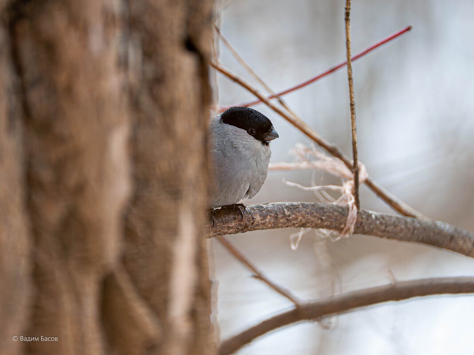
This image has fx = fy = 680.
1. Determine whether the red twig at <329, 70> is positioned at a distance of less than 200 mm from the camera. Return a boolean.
False
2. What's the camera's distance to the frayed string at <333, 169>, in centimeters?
39.0
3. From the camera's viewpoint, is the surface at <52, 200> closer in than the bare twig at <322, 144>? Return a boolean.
True
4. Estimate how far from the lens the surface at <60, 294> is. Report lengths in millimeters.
218
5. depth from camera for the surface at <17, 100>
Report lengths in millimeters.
216
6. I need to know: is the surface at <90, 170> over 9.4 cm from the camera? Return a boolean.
True
